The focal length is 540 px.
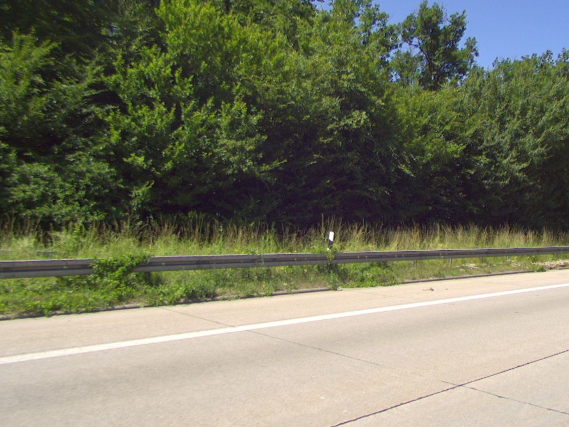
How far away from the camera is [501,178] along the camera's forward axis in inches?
1033

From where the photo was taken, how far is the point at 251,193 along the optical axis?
18307mm

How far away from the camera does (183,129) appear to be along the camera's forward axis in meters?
17.0

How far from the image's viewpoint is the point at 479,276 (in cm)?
1726

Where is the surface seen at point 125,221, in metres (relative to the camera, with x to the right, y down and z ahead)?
(-4.78, 0.24, 16.75)

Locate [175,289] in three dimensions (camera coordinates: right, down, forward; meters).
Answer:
(-2.23, 1.52, 11.32)

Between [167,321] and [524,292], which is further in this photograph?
[524,292]

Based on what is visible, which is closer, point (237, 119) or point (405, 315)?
point (405, 315)

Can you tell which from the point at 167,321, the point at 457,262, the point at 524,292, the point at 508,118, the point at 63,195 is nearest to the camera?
the point at 167,321

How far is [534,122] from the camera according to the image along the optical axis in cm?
2625

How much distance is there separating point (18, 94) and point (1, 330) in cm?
1085

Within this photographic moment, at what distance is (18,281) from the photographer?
35.3ft

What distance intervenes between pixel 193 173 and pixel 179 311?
354 inches

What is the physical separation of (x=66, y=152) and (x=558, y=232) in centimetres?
2631

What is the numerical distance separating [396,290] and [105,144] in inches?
379

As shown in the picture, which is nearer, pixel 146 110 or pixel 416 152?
pixel 146 110

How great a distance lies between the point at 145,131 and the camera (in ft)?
55.1

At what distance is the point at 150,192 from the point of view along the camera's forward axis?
1720 centimetres

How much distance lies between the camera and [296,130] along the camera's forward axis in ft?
66.1

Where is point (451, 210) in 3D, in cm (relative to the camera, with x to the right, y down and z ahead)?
(782, -14, 2473)

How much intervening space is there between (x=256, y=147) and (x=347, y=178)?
12.9ft

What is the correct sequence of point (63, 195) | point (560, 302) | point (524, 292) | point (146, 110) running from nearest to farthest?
1. point (560, 302)
2. point (524, 292)
3. point (63, 195)
4. point (146, 110)

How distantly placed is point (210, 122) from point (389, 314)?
9.74 metres
